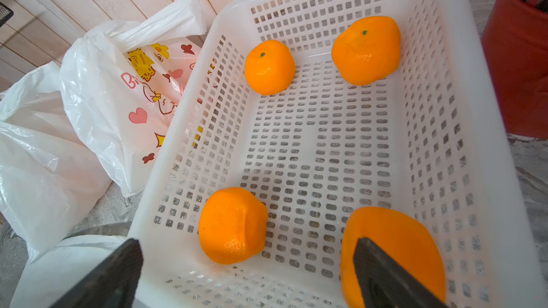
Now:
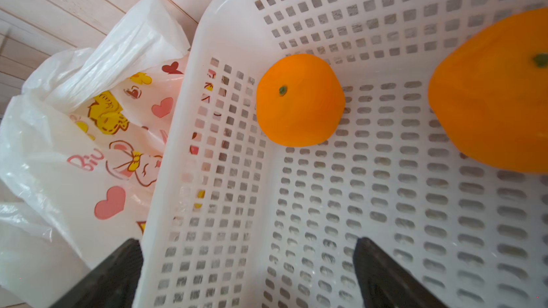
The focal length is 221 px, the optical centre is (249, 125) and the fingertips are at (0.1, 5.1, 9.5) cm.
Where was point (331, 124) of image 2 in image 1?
[287, 80]
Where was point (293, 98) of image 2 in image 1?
[267, 59]
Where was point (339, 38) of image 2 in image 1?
[293, 34]
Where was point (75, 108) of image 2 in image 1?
[127, 50]
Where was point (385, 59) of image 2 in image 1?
[315, 48]
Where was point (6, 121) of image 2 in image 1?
[83, 45]
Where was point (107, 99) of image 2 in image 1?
[142, 56]
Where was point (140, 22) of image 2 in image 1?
[184, 5]
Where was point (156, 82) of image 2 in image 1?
[171, 58]
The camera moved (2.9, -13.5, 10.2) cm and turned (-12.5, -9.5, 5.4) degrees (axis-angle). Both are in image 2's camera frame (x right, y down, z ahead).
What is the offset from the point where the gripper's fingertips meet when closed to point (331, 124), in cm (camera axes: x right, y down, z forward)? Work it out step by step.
Match in image 1: (287, 80)
Lens distortion: small
With the camera's turn undone = (287, 80) rotated by (12.5, 9.5, -5.4) degrees = (323, 17)
Shift in y = 17 - 124 = -107 px
Pixels from centre = 17 - 125 = -108 px
Depth = (focal length · move down - pixels from centre · move ahead) / shift = (221 · (-13.5) - (-108) · 10.2) / (-107) = (-2983.5 - (-1101.6)) / (-107) = -1881.9 / (-107) = 17.6 cm
Right of the camera = (x - centre x) · depth / focal length = (331 - 249) · 17.6 / 221 = 6.5 cm
Down from the camera = (y - centre y) · depth / focal length = (124 - 125) · 17.6 / 221 = -0.1 cm
From the fingertips = (right, down, depth) - fingertips = (6.5, -0.1, 17.6) - (0.1, 5.1, 9.5) = (6.4, -5.2, 8.1) cm
Would the fingertips close on that exact spot? no
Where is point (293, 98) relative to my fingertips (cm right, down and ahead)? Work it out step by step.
Match in image 1: (267, 59)
Lens distortion: small
With the camera's turn undone = (267, 59) rotated by (12.5, 9.5, -5.4) degrees = (299, -4)
Shift in y = -4 - 98 = -102 px
Pixels from centre = -4 - 125 = -129 px
Depth = (focal length · move down - pixels from centre · move ahead) / shift = (221 · (-13.5) - (-129) · 10.2) / (-102) = (-2983.5 - (-1315.8)) / (-102) = -1667.7 / (-102) = 16.4 cm
Right of the camera ≈ 3.2 cm
Down from the camera ≈ -1.8 cm
From the fingertips = (right, down, depth) - fingertips = (3.2, -1.8, 16.4) - (0.1, 5.1, 9.5) = (3.1, -6.9, 6.9) cm
Would the fingertips close on that exact spot? no
